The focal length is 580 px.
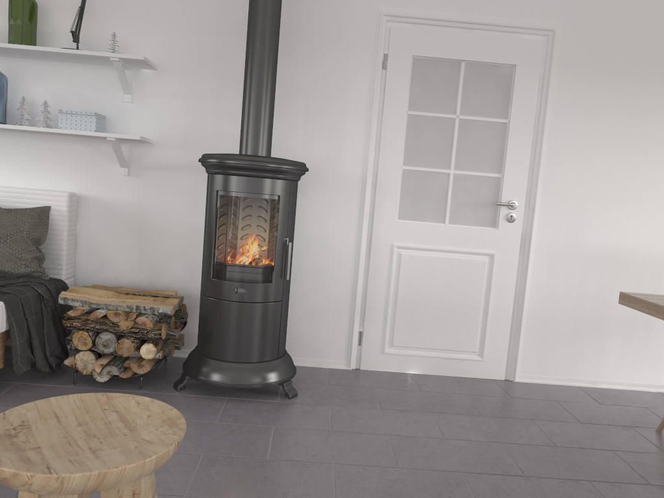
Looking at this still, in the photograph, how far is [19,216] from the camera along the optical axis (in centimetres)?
300

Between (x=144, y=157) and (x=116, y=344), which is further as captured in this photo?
(x=144, y=157)

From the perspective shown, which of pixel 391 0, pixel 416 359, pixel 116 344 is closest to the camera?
pixel 116 344

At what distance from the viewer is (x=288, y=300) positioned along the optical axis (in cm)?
298

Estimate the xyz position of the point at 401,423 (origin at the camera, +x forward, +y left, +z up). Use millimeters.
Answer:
(2673, -321, -812)

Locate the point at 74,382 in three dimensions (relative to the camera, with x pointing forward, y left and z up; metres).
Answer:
(2.82, 1.26, -0.65)

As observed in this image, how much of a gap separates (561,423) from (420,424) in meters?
0.74

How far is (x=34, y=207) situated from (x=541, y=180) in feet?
9.34

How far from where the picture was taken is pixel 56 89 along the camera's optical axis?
3.24 m

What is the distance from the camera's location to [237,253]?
9.06ft

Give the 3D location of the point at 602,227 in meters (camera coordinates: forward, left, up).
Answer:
(3.39, -1.60, 0.13)

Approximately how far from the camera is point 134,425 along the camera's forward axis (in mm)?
1344

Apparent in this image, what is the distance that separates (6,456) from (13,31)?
19.4 ft

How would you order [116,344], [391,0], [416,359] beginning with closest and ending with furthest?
[116,344] < [391,0] < [416,359]

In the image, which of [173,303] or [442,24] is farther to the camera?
[442,24]

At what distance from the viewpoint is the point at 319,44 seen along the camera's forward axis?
3.25 metres

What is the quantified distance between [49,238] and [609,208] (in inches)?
126

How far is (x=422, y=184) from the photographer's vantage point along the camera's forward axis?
337 cm

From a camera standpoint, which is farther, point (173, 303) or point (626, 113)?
point (626, 113)

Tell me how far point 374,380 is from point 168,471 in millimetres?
1458

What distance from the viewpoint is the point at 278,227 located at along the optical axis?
111 inches

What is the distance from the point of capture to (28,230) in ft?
9.80

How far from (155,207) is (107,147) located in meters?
0.43
